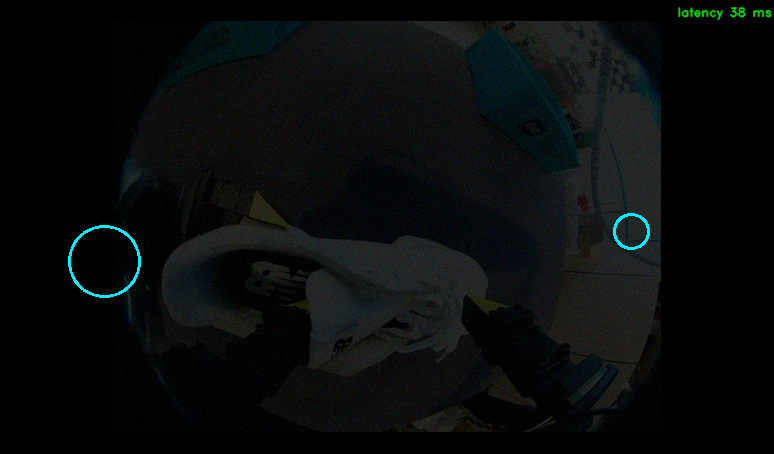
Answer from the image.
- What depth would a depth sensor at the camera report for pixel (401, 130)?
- 20.6 cm
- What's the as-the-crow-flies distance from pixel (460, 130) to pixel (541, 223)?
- 34.7 cm
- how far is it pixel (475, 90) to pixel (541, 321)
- 72.6 cm
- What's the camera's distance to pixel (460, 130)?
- 24.9 cm
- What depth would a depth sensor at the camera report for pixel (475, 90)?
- 28.3 cm
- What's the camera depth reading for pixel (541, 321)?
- 42.5 cm
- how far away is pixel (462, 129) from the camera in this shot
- 25.2 cm
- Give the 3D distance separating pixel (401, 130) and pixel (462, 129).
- 11.9 cm
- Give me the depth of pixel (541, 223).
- 37.9 cm
